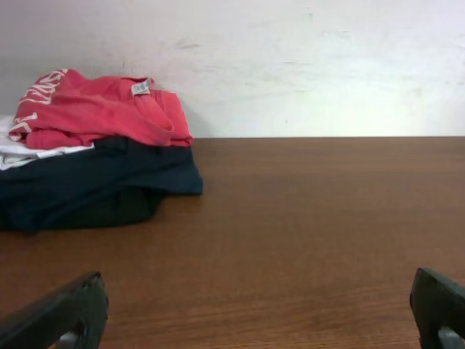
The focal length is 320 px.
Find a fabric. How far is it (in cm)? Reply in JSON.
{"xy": [38, 194], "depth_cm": 34.7}
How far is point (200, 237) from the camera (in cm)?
36.8
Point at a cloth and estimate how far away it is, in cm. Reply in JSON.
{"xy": [77, 110], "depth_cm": 39.3}
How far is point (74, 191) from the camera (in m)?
0.353
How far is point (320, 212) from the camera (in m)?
0.422
